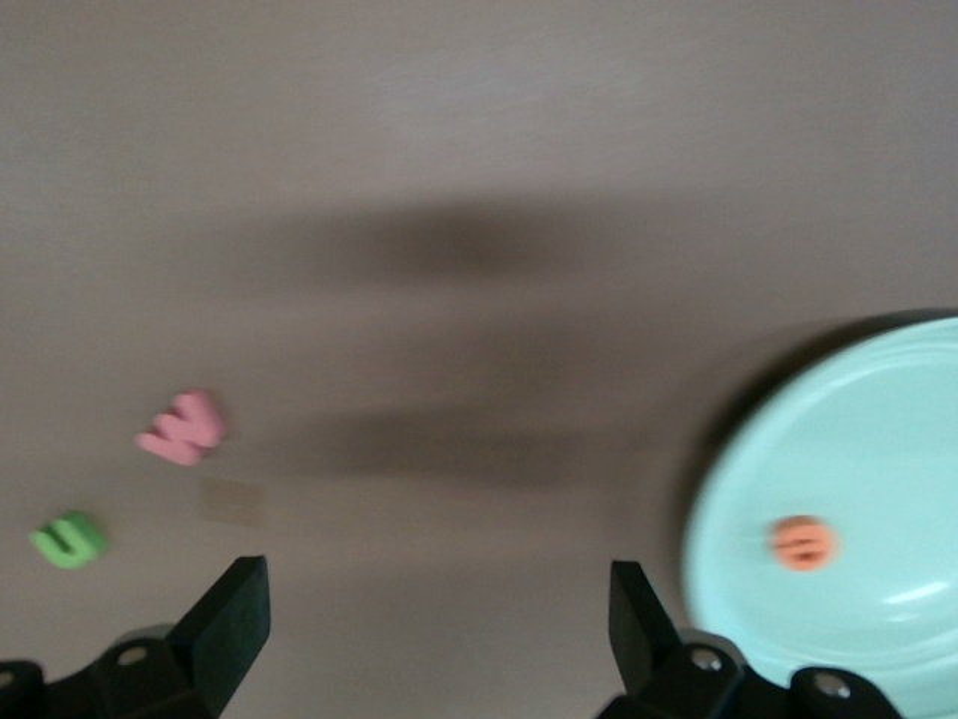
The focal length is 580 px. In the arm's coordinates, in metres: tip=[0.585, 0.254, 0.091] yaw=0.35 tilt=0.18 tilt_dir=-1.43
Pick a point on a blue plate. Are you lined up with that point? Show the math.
Blue plate: at (849, 448)
Going straight down, the gripper lands at: (463, 435)
Offset right in the image: about 0.166 m
Offset up in the image: about -0.003 m
Image right, in the arm's axes = (cos(yaw), sin(yaw)) = (cos(0.35), sin(0.35)) = (0.939, 0.343)
Image up, in the arm's axes = (-sin(yaw), cos(yaw)) = (-0.343, 0.939)
Move = offset right * image right + offset up * image up = 0.166 * (0.939, 0.343) + (-0.003) * (-0.343, 0.939) = (0.157, 0.054) m
Goal = tip + move = (0.585, 0.254) + (0.157, 0.054) = (0.742, 0.308) m
Distance to move = sqrt(0.157^2 + 0.054^2) = 0.166 m
Lined up (within 0.02 m)? 0.166 >= 0.02, so no
